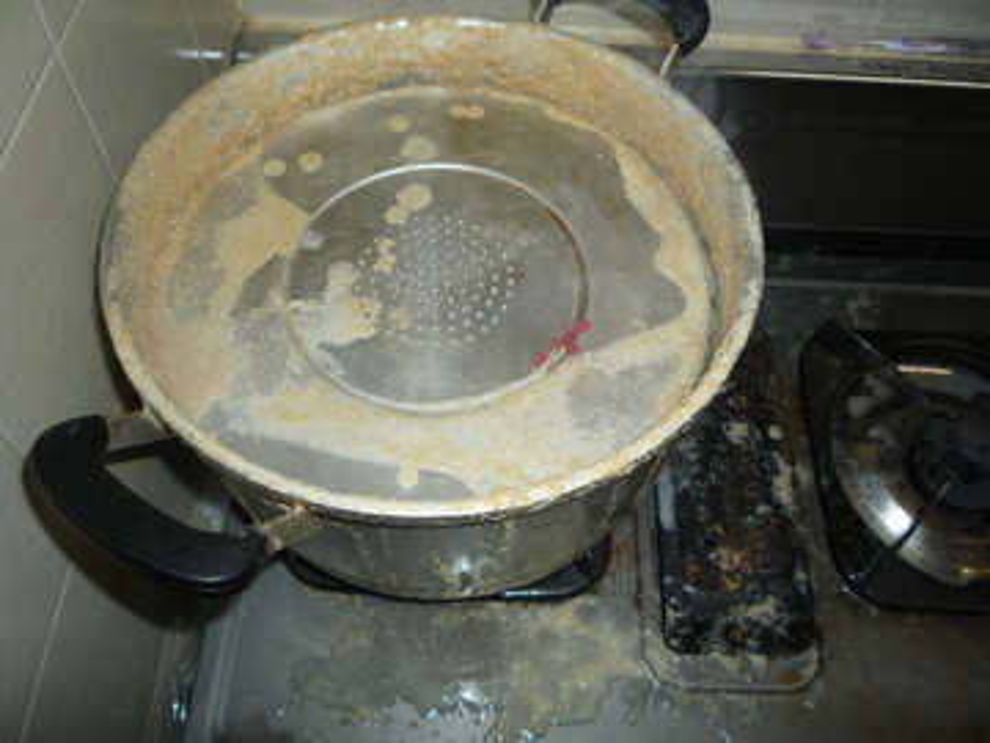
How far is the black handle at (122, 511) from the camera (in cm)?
41.1
